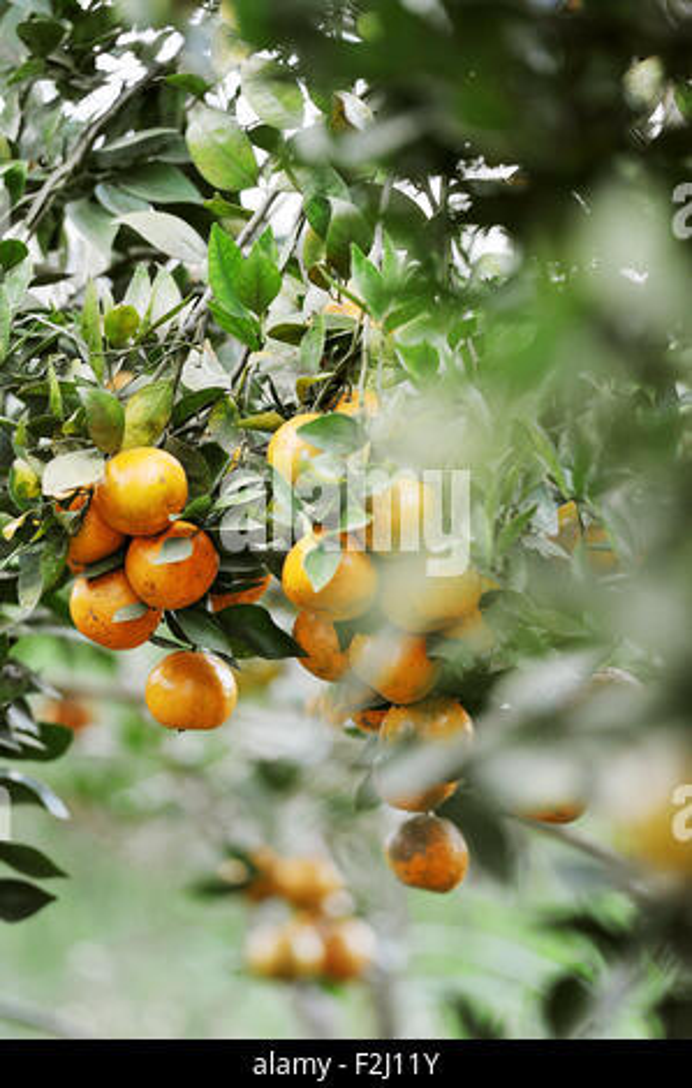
Distance, the cluster of oranges near [149, 582] to the green leaf near [93, 329]?
1) 6.6 inches
2) 3.3 inches
1
Guess how far the orange fruit near [424, 730] is from the lens.
1) 105.2 inches
2) 42.6 inches
3) 67.0 inches
2
Find the depth of the cluster of oranges near [149, 582].
1) 27.3 inches
2) 42.8 inches
2
